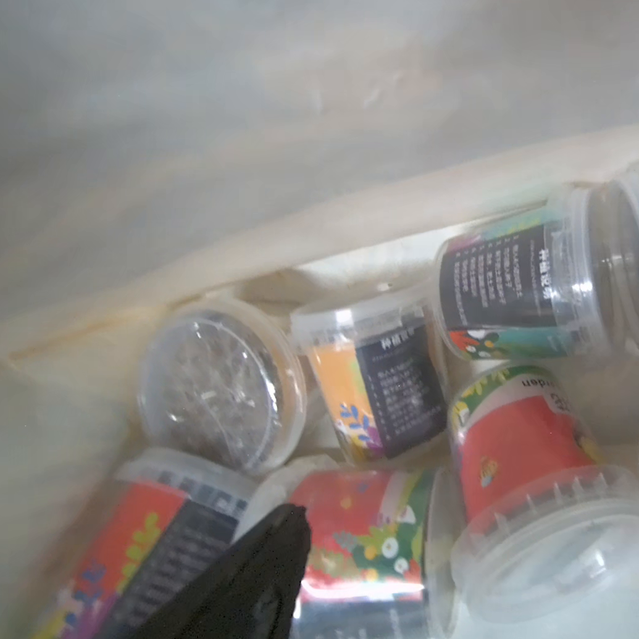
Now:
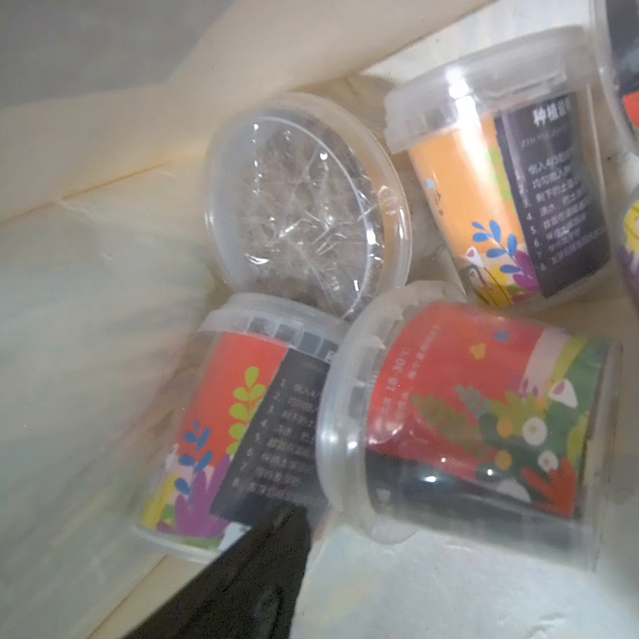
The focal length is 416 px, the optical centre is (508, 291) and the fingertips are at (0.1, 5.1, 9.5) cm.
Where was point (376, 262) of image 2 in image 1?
[275, 426]
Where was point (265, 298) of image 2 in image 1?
[175, 453]
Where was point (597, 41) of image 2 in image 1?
[433, 296]
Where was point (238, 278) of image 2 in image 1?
[156, 431]
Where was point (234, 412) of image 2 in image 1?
[129, 552]
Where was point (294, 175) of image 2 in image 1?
[219, 358]
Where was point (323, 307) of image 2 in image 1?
[224, 462]
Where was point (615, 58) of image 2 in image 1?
[443, 310]
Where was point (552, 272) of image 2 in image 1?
[396, 440]
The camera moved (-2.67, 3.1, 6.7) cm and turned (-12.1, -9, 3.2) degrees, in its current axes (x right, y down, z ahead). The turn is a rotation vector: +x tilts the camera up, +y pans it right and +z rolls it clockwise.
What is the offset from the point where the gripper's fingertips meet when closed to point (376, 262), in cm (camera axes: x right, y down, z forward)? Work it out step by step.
In image 1: (275, 426)
Lens distortion: small, but non-square pixels can throw off triangulation
Depth: about 13.6 cm
Right of the camera = (x - centre x) * depth / focal length = (376 - 508) * 13.6 / 416 = -4.3 cm
Down from the camera = (y - centre y) * depth / focal length = (262 - 291) * 13.6 / 416 = -0.9 cm
From the fingertips = (right, down, depth) - fingertips = (-4.3, -0.9, 13.6) - (0.1, 5.1, 9.5) = (-4.4, -6.0, 4.1) cm
Would the fingertips close on that exact spot? no
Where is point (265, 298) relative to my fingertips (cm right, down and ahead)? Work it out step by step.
In image 1: (175, 453)
Lens distortion: small, but non-square pixels can throw off triangulation
Depth: about 13.4 cm
Right of the camera = (x - centre x) * depth / focal length = (265 - 508) * 13.4 / 416 = -7.8 cm
Down from the camera = (y - centre y) * depth / focal length = (298 - 291) * 13.4 / 416 = 0.2 cm
From the fingertips = (right, down, depth) - fingertips = (-7.8, 0.2, 13.4) - (0.1, 5.1, 9.5) = (-7.9, -4.9, 3.9) cm
Would the fingertips close on that exact spot? no
